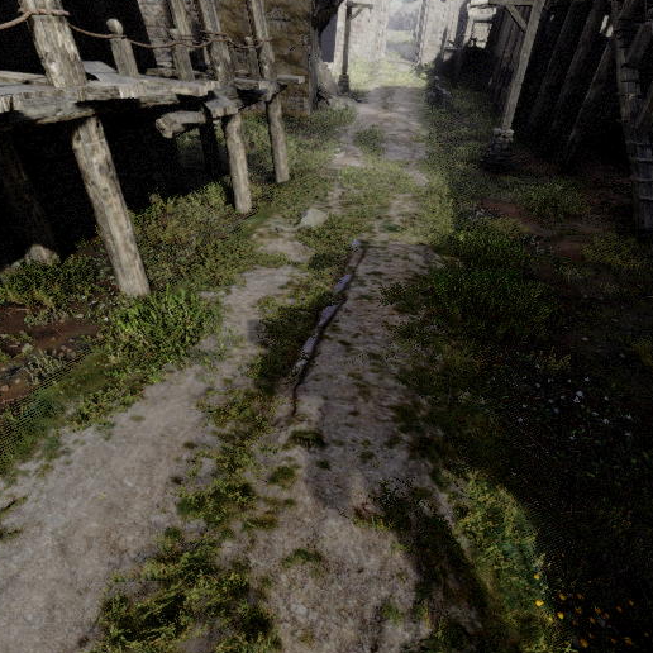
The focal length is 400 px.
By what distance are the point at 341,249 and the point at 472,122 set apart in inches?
680

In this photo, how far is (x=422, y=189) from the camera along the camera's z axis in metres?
10.9

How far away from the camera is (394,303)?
20.3 ft

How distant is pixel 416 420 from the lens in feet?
13.7

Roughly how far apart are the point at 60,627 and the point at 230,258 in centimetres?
554

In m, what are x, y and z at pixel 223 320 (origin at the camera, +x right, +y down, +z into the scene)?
(-1.41, -0.09, 5.55)

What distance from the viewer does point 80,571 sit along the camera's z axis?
2.88 metres

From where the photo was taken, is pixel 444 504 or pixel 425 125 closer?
pixel 444 504

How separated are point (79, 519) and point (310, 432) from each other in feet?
6.58

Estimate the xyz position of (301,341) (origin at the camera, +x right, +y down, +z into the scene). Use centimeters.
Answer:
(-32, 18, 534)

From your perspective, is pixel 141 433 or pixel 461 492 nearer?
pixel 461 492

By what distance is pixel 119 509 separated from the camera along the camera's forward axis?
3.26 meters

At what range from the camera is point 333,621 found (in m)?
2.70

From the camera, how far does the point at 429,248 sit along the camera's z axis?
7998mm

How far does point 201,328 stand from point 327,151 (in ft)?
34.9

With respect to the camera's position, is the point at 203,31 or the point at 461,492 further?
the point at 203,31

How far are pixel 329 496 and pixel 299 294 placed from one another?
3.37 m

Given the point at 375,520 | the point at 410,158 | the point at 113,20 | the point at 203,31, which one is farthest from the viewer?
the point at 410,158

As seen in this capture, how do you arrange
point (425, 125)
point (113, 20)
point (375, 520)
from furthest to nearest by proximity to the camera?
1. point (425, 125)
2. point (113, 20)
3. point (375, 520)

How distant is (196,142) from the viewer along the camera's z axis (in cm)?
1632

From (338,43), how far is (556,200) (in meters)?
30.8

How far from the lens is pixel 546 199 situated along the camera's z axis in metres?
10.6

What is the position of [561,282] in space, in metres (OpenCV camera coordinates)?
(4.26, -0.80, 7.31)
